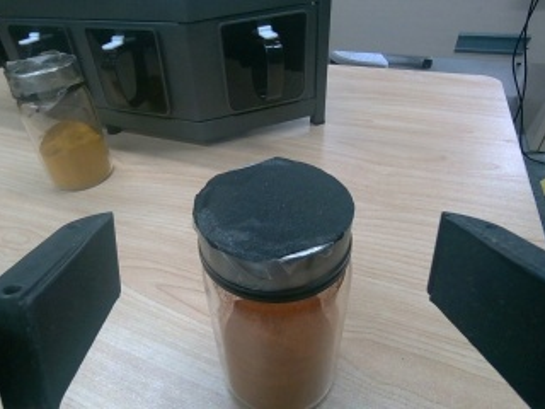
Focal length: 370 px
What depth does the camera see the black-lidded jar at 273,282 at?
Somewhere near 108 millimeters.
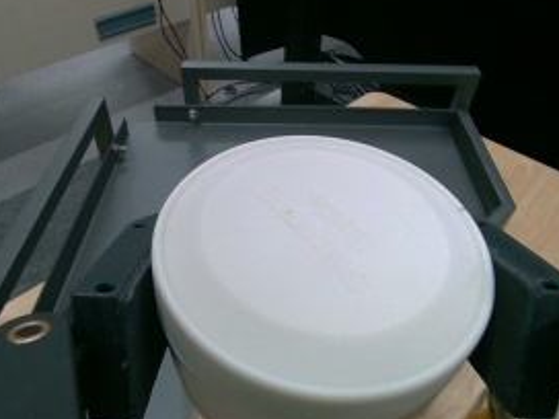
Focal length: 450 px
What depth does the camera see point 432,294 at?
Somewhere near 69 millimeters.
